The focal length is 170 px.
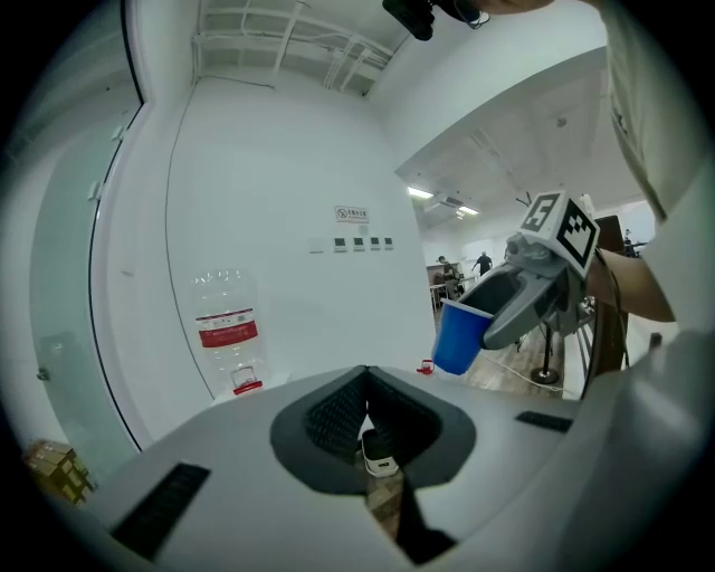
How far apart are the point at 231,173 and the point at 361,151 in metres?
1.015

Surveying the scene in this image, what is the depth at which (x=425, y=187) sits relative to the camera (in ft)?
11.966

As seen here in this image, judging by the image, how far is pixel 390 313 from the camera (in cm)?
118.8

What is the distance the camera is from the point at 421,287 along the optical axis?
138.8cm

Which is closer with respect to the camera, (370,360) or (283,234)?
(283,234)

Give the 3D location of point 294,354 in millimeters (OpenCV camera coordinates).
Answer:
(-345, 371, 828)

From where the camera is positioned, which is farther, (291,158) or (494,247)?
(494,247)

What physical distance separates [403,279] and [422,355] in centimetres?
67.9

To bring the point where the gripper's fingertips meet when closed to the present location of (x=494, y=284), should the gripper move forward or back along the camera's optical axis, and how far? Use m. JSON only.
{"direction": "forward", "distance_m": 0.086}

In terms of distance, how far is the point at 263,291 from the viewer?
30.88 inches

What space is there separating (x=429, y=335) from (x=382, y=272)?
0.737 meters

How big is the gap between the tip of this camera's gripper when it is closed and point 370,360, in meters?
1.057

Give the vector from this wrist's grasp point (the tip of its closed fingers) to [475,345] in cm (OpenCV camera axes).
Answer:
(11.8, 1.3, 4.6)

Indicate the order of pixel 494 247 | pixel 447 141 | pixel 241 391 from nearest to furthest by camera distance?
pixel 241 391 < pixel 447 141 < pixel 494 247

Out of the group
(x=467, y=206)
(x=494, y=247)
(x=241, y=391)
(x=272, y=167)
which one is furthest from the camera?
(x=494, y=247)

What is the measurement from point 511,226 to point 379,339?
6.533 metres

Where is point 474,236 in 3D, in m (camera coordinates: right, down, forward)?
(4.259, -1.817, 5.410)

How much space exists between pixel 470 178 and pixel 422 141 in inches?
152.99

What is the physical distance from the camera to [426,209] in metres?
3.979

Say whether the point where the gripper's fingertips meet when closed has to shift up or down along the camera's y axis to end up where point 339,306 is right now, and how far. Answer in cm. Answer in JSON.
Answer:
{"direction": "down", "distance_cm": 7.5}

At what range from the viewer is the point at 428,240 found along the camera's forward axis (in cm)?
500.1

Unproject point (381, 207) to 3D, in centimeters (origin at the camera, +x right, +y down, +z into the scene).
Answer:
(17.4, -61.1, 124.1)

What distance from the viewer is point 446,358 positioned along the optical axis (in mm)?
178

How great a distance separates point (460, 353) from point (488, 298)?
0.321 feet

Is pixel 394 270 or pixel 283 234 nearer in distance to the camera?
pixel 283 234

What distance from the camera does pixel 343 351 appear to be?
3.202 ft

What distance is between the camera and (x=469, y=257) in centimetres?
546.4
